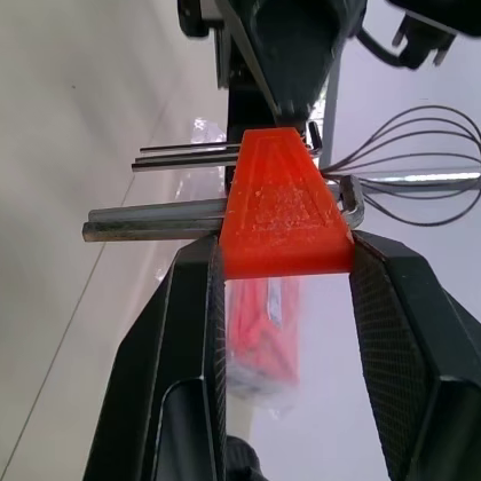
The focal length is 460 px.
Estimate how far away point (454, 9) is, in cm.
14.3
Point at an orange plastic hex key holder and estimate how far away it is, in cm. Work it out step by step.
Location: (284, 228)
Edges: (227, 205), (333, 199)
Apparent size = sqrt((333 - 227)^2 + (205 - 199)^2) = 106 px
Real size ≈ 2.4 cm
Distance from the camera = focal length * real size / apparent size = 460 * 2.4 / 106 = 10.4 cm
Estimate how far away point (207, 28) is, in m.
0.149
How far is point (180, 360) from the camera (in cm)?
6.2
